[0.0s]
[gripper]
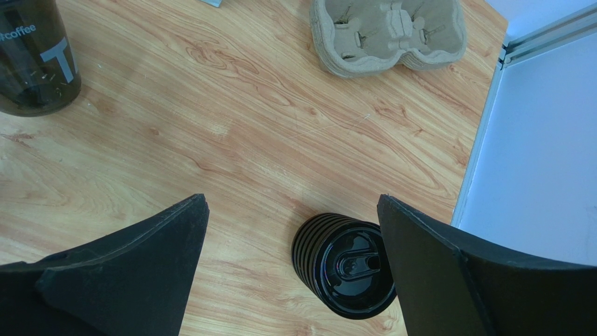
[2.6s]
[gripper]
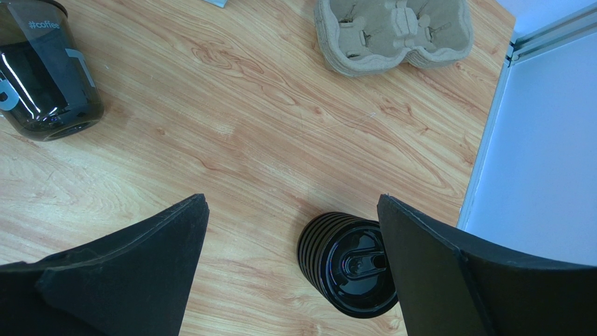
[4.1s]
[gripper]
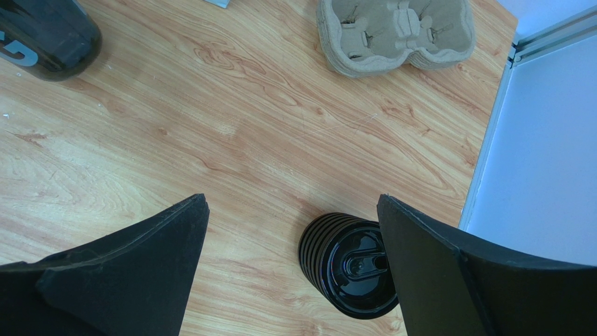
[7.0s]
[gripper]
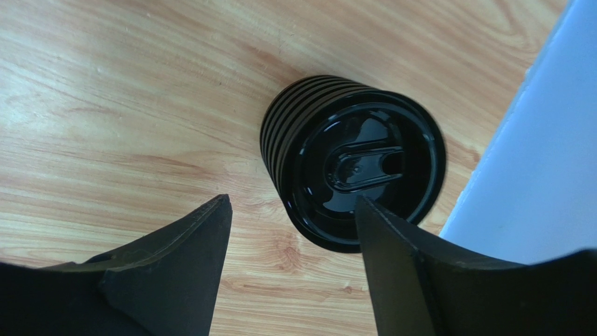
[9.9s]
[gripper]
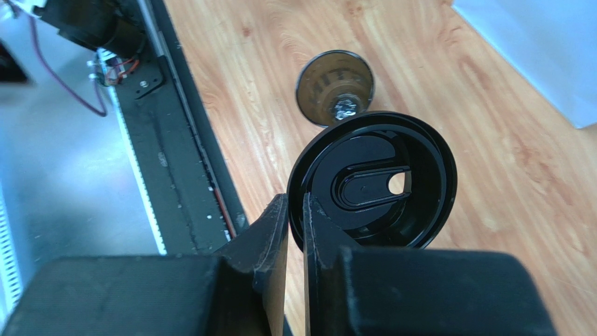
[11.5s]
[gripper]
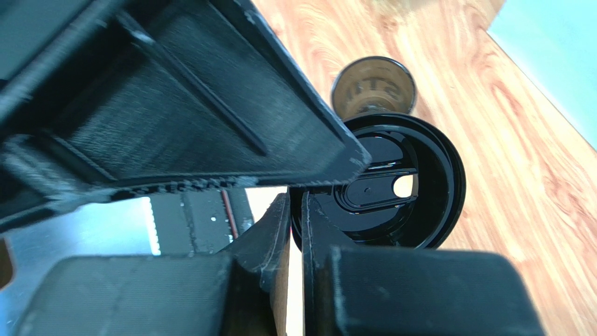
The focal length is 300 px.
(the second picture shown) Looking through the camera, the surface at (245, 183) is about 13.3 inches away.
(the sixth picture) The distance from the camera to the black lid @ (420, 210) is 6.2 inches.
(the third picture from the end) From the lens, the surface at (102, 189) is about 8.0 inches away.
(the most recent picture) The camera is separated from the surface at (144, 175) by 3.2 inches.
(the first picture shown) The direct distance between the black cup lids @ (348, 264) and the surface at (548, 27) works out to 21.2 inches.
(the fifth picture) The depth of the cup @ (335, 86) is 16.1 inches.
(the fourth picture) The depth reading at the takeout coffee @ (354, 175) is 6.8 inches.
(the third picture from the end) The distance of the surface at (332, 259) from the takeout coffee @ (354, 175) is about 5.6 inches.
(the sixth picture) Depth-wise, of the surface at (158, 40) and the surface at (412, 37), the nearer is the surface at (158, 40).
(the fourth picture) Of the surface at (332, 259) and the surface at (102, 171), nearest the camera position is the surface at (102, 171).
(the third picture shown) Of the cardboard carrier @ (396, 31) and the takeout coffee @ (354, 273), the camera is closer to the takeout coffee.
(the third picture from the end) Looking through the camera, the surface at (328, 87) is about 6.6 inches away.
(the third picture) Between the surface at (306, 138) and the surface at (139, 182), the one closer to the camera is the surface at (139, 182).
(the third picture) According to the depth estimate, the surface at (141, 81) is 12.3 inches from the camera.
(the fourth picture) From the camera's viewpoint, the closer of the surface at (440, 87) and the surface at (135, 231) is the surface at (135, 231).
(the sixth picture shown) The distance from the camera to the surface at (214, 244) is 17.0 inches.
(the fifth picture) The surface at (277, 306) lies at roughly 3.6 inches from the camera.
